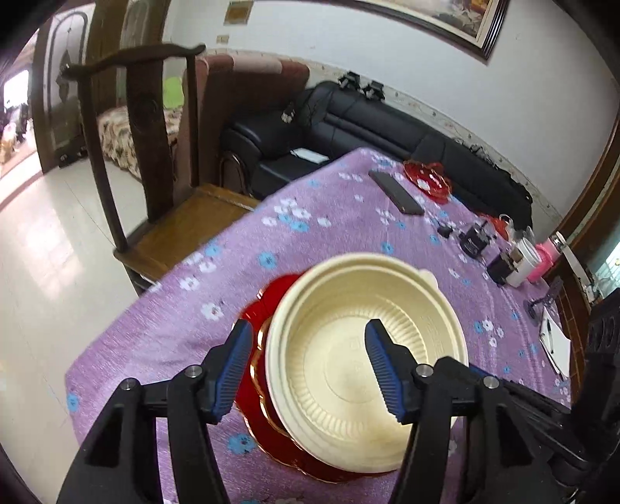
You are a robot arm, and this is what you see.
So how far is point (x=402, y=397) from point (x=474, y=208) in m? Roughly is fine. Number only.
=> 1.62
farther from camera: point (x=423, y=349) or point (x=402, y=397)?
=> point (x=423, y=349)
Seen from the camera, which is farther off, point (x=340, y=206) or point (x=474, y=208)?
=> point (x=474, y=208)
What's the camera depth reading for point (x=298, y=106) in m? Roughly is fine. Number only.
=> 1.38
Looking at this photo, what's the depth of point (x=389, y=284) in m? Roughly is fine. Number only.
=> 0.18
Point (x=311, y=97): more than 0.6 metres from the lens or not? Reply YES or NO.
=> YES
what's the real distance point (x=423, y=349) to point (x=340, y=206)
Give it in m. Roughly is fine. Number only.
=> 0.28
